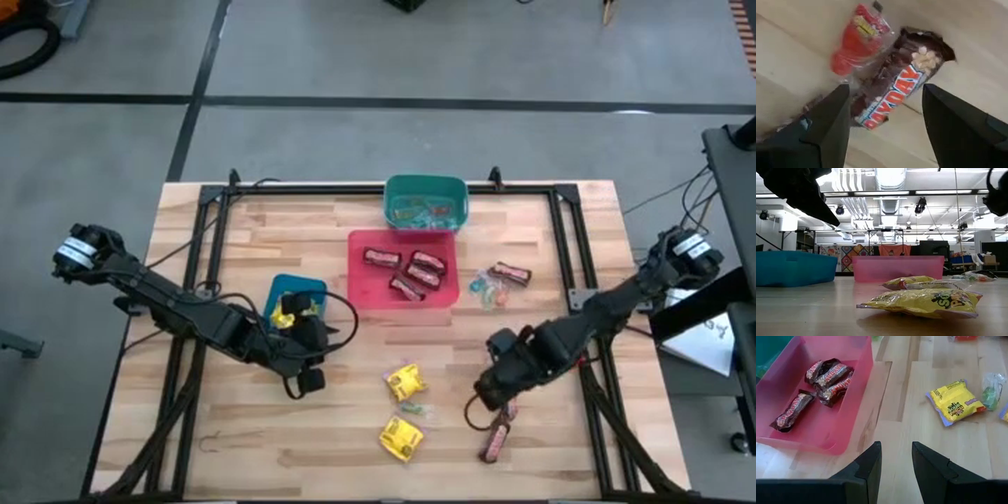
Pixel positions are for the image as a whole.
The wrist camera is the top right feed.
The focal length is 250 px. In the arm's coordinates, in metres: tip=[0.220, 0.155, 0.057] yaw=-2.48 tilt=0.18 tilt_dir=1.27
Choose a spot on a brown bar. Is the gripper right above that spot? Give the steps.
Brown bar: pixel (895, 88)
Where the gripper would land: (897, 56)
Offset right in the picture ≈ 0.000 m
Offset up in the picture ≈ -0.020 m
Picture right, in the arm's axes = (cos(yaw), sin(yaw)) = (cos(-2.48), sin(-2.48)) = (-0.789, -0.614)
Picture up, in the arm's axes = (-sin(yaw), cos(yaw)) = (0.614, -0.789)
Move = offset right · picture right + offset up · picture up = 0.000 · (-0.789, -0.614) + (-0.020) · (0.614, -0.789) = (-0.012, 0.016) m
New position = tip + move = (0.220, 0.155) + (-0.012, 0.016) = (0.208, 0.171) m
Length of the move = √((-0.012)² + 0.016²) = 0.02000 m
Lined up (within 0.02 m)? 0.02000 ≥ 0.02, so no
